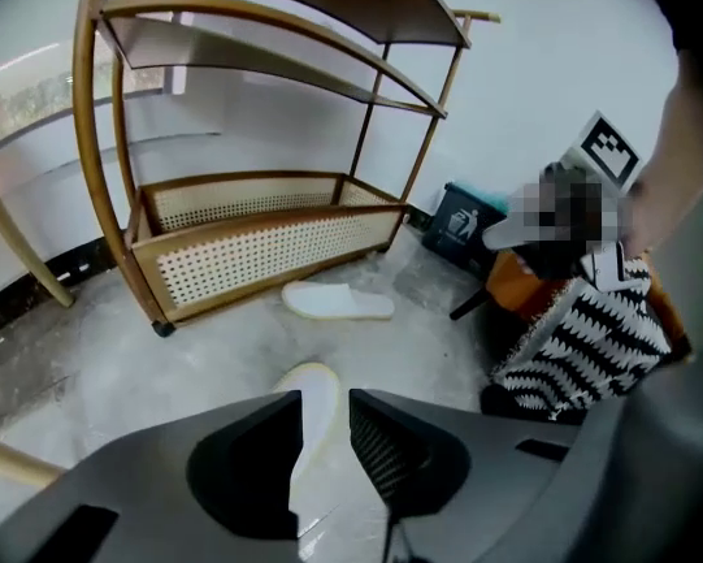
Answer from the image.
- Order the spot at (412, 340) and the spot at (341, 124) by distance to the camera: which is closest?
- The closer one is the spot at (412, 340).
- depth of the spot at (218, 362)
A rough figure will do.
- Estimated at 0.26 m.
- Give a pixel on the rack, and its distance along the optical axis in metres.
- (252, 242), 0.28 m
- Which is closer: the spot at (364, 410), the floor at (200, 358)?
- Pretty sure it's the spot at (364, 410).
